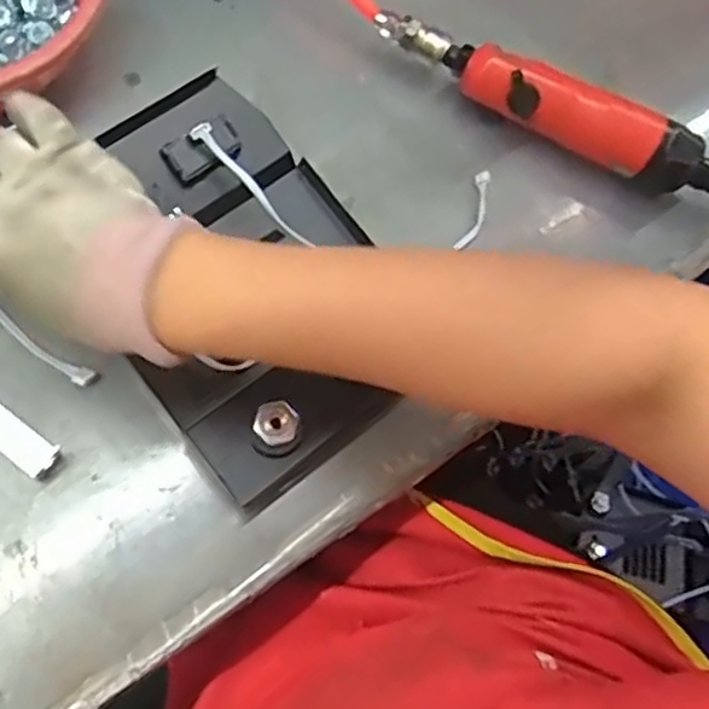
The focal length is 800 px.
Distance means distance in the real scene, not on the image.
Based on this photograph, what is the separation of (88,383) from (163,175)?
124mm

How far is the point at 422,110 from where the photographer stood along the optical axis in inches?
20.56

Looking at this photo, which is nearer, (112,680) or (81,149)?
(81,149)

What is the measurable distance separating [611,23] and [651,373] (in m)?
0.474

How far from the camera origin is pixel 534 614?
504mm

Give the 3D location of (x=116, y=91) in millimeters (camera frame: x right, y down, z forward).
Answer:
(-151, -168, 486)

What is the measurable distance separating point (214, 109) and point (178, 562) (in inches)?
9.80

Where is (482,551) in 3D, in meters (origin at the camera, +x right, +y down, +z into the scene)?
(0.077, 0.121, 0.522)

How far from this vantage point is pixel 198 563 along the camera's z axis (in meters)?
0.410

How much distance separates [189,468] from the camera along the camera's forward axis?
42.1cm

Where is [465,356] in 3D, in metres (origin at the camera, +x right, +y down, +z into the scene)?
(0.046, 0.000, 0.353)

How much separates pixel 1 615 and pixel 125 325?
0.168m

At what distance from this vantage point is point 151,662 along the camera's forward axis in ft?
1.280

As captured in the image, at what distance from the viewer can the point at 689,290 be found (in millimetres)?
350

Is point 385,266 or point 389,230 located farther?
point 389,230

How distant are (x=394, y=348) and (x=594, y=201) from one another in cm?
23.6

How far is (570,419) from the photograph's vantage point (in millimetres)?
359

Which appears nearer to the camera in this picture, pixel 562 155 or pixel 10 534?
pixel 10 534

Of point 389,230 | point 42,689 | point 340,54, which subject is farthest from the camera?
point 340,54

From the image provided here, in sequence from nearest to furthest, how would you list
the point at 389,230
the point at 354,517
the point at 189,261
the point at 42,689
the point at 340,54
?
1. the point at 189,261
2. the point at 42,689
3. the point at 354,517
4. the point at 389,230
5. the point at 340,54

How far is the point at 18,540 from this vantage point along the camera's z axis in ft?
1.290

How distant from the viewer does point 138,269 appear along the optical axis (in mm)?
322

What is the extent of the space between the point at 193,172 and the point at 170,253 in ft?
0.431
